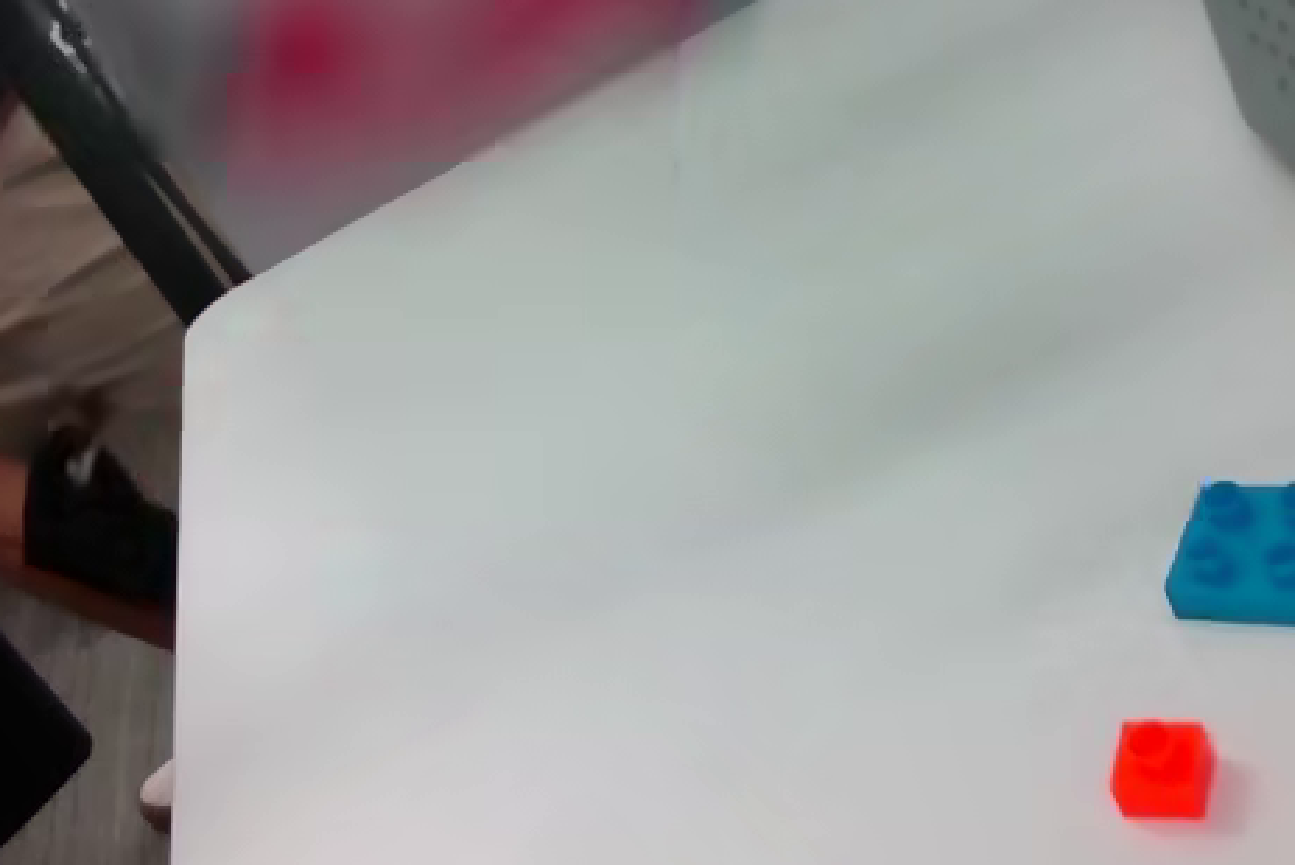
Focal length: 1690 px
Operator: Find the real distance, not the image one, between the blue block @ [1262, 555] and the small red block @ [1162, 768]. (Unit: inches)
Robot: 2.1
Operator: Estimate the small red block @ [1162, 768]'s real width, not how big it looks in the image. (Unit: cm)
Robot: 1.9
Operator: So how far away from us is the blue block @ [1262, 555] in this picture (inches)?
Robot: 13.6
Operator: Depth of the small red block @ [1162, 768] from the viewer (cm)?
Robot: 31.7
